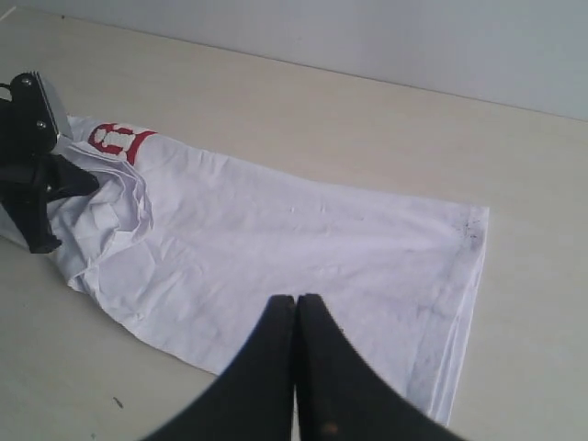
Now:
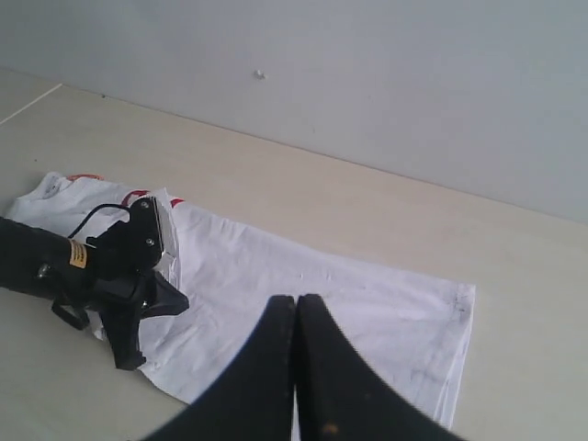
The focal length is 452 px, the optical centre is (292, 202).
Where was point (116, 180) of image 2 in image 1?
[81, 114]
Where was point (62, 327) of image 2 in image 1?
[36, 281]
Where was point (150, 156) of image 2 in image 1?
[117, 83]
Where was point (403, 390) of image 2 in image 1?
[408, 328]
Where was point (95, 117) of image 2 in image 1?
[53, 42]
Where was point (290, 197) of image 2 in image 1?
[277, 120]
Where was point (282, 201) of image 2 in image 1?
[268, 126]
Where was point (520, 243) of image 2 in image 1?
[541, 155]
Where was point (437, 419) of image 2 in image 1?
[447, 358]
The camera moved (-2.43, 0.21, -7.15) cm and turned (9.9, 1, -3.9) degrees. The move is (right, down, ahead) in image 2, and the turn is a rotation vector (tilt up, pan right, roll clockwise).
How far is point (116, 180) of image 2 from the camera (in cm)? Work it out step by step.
In image 1: (81, 114)
Lens distortion: small
Without the rotation = (81, 114) rotated by (-9.9, -1, 3.9) degrees = (80, 179)
Shift in x = 80 − 116 = -36 px
Pixels from centre = 80 − 292 = -212 px
Depth = (focal length × move right − pixels from centre × move ahead) ÷ shift = (452 × (-2.43) − (-212) × (-7.15)) ÷ (-36) = (-1098.36 − 1515.8) ÷ (-36) = -2614.16 ÷ (-36) = 72.6 cm
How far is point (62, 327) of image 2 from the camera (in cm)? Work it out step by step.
In image 1: (36, 281)
Lens distortion: small
Without the rotation = (36, 281) rotated by (-9.9, -1, 3.9) degrees = (6, 347)
Shift in x = 6 − 62 = -56 px
Pixels from centre = 6 − 292 = -286 px
Depth = (focal length × move right − pixels from centre × move ahead) ÷ shift = (452 × (-2.43) − (-286) × (-7.15)) ÷ (-56) = (-1098.36 − 2044.9) ÷ (-56) = -3143.26 ÷ (-56) = 56.1 cm
